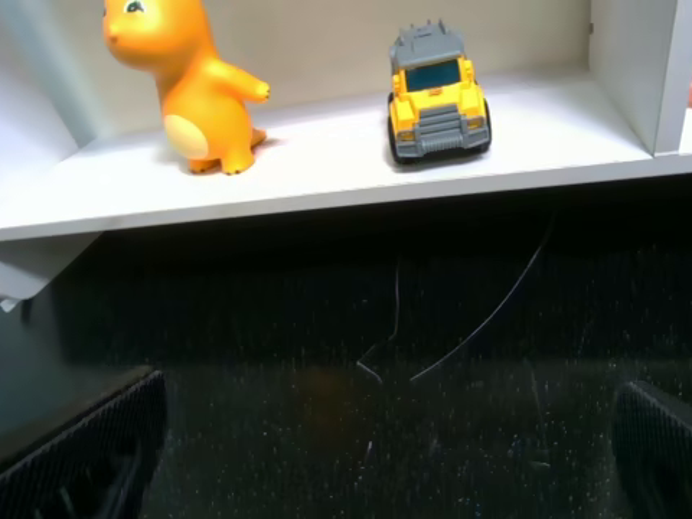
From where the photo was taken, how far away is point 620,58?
29.4 centimetres

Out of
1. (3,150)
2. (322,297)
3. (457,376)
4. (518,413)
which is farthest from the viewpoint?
(3,150)

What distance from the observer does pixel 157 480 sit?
10.43 inches

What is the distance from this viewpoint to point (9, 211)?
41.7 cm

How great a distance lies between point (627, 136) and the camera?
0.27 m

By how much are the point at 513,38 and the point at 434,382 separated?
1.030 ft

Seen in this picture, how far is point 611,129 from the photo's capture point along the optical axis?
0.29 m

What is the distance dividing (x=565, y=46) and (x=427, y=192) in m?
0.23

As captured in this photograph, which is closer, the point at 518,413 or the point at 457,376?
the point at 518,413

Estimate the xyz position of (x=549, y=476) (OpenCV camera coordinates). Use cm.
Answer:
(9.6, 10.2, 21.5)

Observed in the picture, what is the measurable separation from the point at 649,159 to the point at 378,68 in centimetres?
27.0

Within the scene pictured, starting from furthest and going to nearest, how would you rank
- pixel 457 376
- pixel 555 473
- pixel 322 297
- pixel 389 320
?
pixel 322 297 > pixel 389 320 > pixel 457 376 > pixel 555 473

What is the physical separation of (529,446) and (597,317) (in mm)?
102

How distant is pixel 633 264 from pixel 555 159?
106 millimetres

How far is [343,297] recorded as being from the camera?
36.0 cm

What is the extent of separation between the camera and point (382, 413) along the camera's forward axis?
0.872 feet

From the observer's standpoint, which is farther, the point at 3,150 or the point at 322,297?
the point at 3,150

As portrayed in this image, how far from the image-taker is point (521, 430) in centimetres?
23.7

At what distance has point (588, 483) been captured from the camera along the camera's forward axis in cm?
20.8

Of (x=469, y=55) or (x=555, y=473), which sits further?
(x=469, y=55)

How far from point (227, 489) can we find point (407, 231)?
247 millimetres

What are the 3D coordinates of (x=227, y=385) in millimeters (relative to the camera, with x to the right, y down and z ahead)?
(-78, 84, 313)

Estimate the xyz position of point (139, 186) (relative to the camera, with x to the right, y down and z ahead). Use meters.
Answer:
(-0.170, -0.060, 0.392)
